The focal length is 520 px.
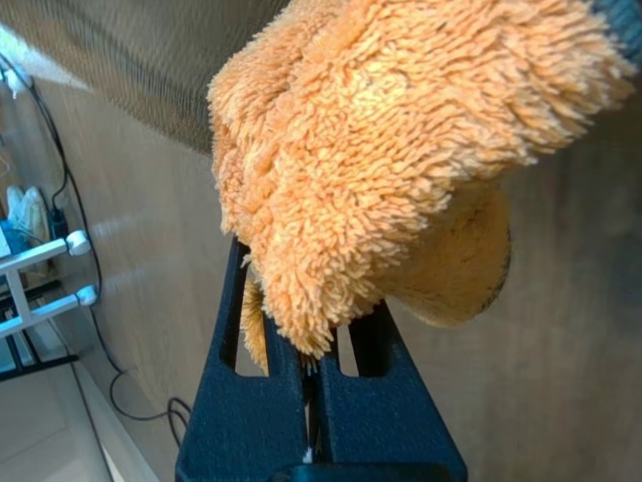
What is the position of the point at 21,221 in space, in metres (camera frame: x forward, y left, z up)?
(1.294, 0.811, 0.052)

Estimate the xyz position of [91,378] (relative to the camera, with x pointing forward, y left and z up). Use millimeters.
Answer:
(1652, 774, -466)

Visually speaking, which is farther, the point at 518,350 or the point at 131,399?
the point at 131,399

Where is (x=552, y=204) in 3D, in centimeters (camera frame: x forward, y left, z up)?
(25.3, -10.5, 1.7)

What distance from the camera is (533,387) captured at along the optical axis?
0.983 feet

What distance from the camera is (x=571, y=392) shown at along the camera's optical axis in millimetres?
283

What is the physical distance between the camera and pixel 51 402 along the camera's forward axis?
194.4 cm

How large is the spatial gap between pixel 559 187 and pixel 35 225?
4.437 ft

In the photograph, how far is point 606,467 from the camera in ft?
0.935

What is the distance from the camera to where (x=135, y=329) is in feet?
3.191

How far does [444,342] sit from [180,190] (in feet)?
1.137

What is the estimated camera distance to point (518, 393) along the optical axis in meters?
0.309

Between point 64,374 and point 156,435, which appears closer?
point 156,435

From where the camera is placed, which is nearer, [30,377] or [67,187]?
[67,187]

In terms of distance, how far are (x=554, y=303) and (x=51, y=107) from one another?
36.70 inches

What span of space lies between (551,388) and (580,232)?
0.092 meters

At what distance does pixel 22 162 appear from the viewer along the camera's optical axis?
134.9cm

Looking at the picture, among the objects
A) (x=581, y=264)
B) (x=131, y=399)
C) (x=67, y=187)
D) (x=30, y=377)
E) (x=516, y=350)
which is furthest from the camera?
(x=30, y=377)

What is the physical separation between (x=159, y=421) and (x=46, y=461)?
1309 millimetres

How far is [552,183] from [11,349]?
1753mm

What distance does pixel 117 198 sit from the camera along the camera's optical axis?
779 millimetres

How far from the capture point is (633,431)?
0.874 feet

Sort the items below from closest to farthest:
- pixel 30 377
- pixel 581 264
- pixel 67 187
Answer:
1. pixel 581 264
2. pixel 67 187
3. pixel 30 377
